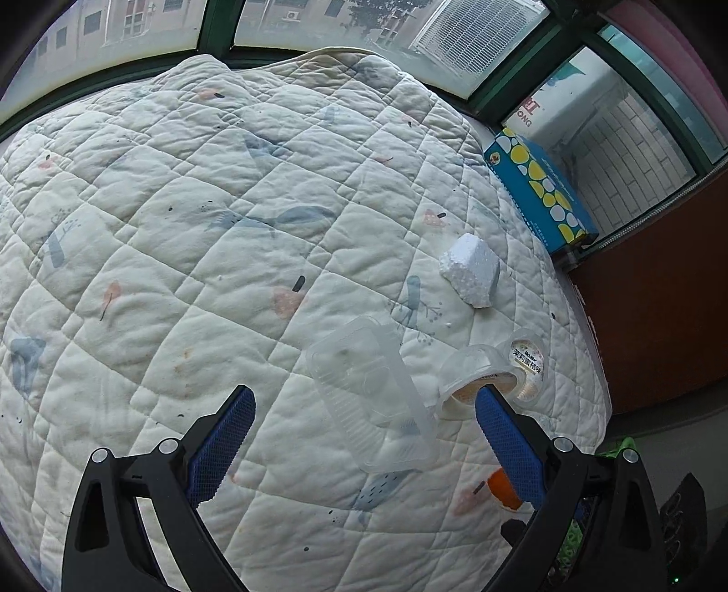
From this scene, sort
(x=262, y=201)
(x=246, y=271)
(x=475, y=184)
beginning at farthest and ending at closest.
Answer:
(x=475, y=184) → (x=262, y=201) → (x=246, y=271)

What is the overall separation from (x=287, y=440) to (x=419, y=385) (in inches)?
4.03

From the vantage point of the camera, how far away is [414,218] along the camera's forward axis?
26.5 cm

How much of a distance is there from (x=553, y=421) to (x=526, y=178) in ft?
1.178

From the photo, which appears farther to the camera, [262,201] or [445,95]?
[445,95]

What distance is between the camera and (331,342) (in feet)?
0.605

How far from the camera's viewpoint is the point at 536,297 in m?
0.318

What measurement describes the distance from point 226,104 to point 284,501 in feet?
1.176

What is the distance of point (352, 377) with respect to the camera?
0.182 meters

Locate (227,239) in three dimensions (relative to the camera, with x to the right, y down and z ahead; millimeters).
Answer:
(-96, -50, 179)

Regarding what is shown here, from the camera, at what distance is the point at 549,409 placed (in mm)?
255

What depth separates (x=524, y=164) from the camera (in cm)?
35.2

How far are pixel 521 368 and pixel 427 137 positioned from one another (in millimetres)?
341

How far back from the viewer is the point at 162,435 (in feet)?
0.388

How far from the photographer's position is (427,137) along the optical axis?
0.351m

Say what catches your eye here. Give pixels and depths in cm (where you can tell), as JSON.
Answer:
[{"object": "jelly cup", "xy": [472, 379], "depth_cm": 16.5}, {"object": "white quilt", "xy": [181, 227], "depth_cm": 16.5}, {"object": "brown wall", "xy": [659, 319]}, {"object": "orange peel", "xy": [501, 493], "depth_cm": 18.7}, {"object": "foam block", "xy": [470, 269], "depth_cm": 22.7}]

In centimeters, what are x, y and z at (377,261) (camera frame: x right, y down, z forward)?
(1.2, -3.9, 22.5)

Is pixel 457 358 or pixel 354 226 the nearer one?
pixel 457 358
